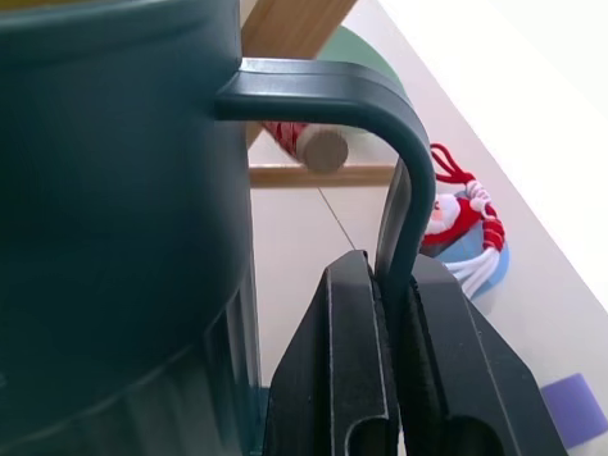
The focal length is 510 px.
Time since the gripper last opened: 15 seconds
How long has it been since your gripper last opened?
It has been 15 seconds since my gripper last opened.
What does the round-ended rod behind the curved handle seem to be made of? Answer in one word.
Wood
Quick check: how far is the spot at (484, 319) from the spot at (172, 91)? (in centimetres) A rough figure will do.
Around 5 cm, point to point.
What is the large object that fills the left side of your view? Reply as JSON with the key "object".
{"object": "dark teal mug-like container with a handle"}
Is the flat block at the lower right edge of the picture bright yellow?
No, it's purple.
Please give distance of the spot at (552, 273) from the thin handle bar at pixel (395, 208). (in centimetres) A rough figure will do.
~43 cm
